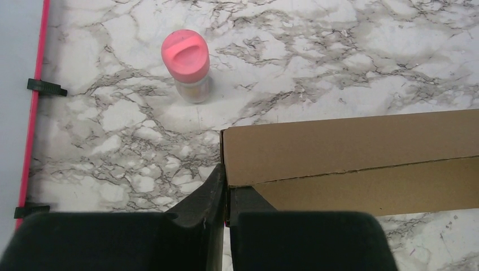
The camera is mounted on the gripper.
the pink cap forward offset from the fingertips along the tool axis: 4.4 inches.
